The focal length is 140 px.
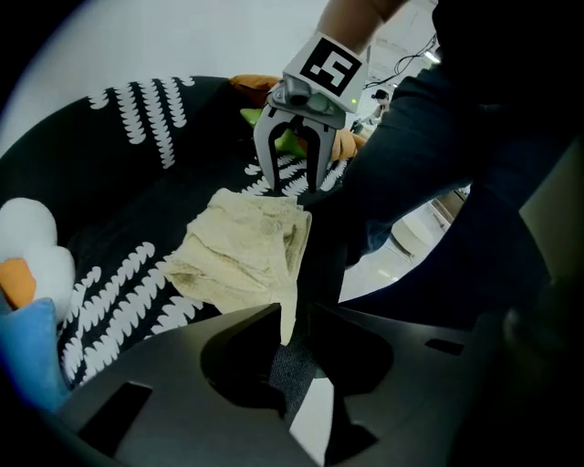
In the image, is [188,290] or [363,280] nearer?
[188,290]

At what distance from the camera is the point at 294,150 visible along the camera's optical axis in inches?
18.63

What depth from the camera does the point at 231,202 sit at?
0.809 ft

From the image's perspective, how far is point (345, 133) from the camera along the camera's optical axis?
450mm

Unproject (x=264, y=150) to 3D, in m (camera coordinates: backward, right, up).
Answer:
(-0.160, -0.036, 0.107)

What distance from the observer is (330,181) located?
46.2cm

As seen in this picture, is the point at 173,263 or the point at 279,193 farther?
the point at 279,193

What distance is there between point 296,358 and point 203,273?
179mm

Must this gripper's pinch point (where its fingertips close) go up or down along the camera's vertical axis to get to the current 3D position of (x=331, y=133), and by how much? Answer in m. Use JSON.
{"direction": "up", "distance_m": 0.193}

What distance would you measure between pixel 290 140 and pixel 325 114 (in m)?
0.349

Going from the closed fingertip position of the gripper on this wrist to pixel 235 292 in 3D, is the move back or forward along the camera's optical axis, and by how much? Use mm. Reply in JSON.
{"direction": "forward", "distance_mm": 63}

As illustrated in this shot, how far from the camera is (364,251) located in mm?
411

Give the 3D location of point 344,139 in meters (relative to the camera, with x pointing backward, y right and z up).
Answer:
(-0.436, 0.193, 0.355)

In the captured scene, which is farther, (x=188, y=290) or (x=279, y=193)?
(x=279, y=193)

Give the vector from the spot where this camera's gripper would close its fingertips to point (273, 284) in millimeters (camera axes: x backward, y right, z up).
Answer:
(-78, -35, -18)

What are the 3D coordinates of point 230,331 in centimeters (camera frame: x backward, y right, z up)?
(-5.5, -3.0, -4.7)

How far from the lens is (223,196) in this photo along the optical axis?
251 millimetres

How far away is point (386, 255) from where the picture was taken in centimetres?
95.2

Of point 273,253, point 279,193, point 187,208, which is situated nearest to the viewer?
point 273,253

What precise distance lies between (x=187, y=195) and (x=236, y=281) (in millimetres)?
250

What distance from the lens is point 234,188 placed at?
31.5cm

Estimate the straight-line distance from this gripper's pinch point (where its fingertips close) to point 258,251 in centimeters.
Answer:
11.7

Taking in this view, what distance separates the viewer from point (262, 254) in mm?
205

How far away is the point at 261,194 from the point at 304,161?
0.905 feet

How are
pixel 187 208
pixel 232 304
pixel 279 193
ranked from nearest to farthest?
1. pixel 232 304
2. pixel 187 208
3. pixel 279 193

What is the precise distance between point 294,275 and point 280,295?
0.036m

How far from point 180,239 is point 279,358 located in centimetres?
25.8
